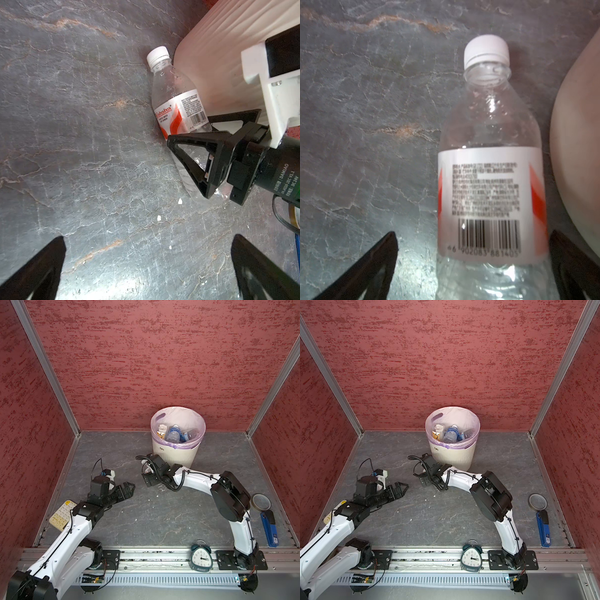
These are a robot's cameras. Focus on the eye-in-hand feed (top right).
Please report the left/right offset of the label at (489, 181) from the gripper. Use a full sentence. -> The horizontal offset in the image from the tool tip to the label at (489, 181) is 1.0 centimeters to the right.
